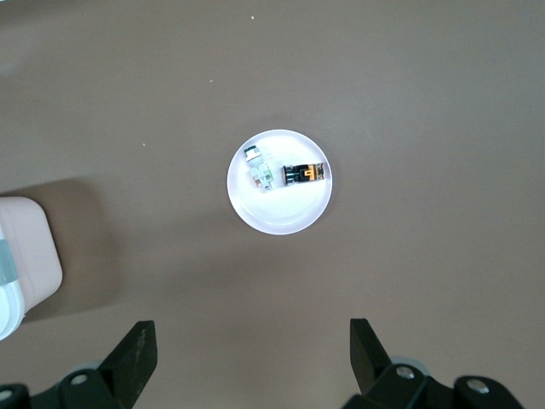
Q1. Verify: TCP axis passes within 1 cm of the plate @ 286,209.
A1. No.

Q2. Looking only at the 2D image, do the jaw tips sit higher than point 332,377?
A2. Yes.

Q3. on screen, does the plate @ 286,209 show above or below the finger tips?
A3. Above.

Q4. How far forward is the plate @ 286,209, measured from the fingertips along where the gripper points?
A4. ~439 mm.

